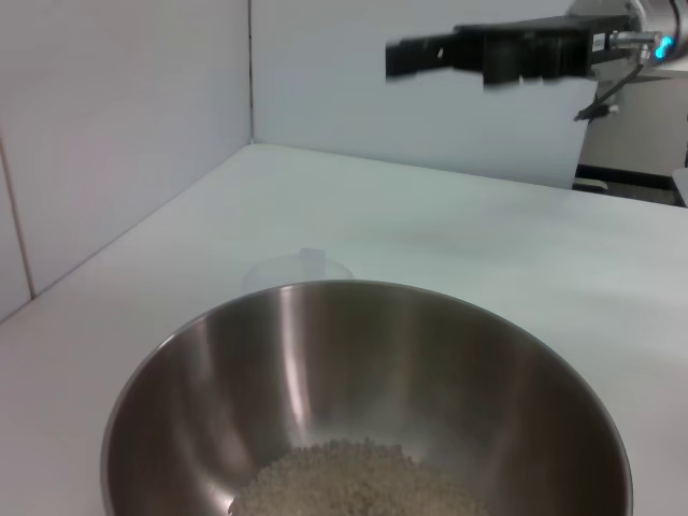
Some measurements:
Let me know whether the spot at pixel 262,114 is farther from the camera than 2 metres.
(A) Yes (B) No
(B) No
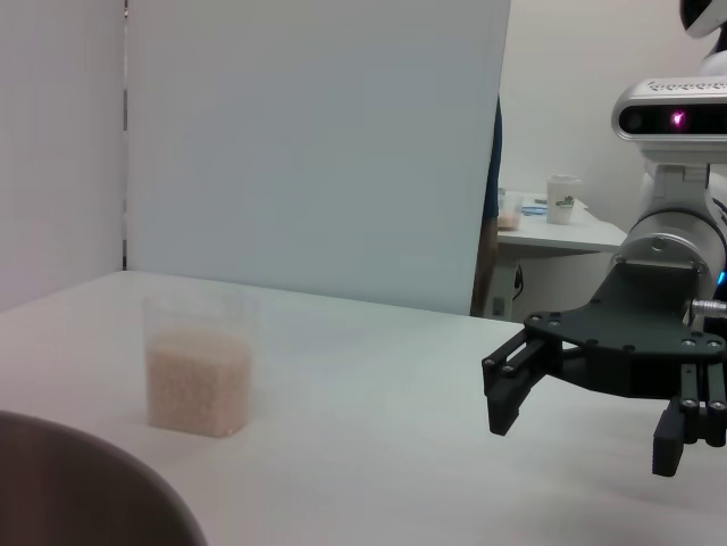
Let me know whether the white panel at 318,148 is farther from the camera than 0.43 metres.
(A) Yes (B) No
(A) Yes
